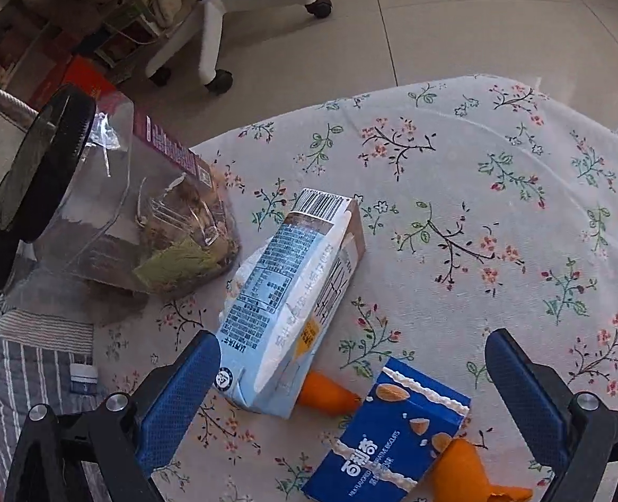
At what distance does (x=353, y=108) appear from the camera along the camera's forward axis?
9.54 inches

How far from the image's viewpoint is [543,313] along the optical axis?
0.516ft

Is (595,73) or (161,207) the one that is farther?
(595,73)

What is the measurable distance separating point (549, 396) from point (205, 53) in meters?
0.86

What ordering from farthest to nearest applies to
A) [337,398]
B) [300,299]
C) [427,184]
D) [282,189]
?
[282,189] → [427,184] → [337,398] → [300,299]

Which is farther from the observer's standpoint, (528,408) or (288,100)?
(288,100)

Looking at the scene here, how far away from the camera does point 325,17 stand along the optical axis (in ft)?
2.27

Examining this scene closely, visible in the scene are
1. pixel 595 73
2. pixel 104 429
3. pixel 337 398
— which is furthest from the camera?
pixel 595 73

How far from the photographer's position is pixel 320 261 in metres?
0.16

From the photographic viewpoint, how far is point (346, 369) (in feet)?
0.64

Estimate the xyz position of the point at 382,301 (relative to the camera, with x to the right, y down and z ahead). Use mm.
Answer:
(45, 31, 198)

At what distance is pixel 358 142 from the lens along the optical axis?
0.765 feet

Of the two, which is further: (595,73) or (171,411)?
(595,73)

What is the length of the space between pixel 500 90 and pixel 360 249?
17.3cm

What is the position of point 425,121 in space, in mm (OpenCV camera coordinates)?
(84, -97, 218)

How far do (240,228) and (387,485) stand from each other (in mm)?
209

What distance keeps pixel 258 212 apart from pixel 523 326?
20.3 cm

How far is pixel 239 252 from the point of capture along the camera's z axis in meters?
0.25

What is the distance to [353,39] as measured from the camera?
63.5 centimetres

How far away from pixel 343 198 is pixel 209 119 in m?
0.67

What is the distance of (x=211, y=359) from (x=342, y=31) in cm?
79.3

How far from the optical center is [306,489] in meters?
0.16

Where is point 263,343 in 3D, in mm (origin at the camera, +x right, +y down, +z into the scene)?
(-21, 40, 139)
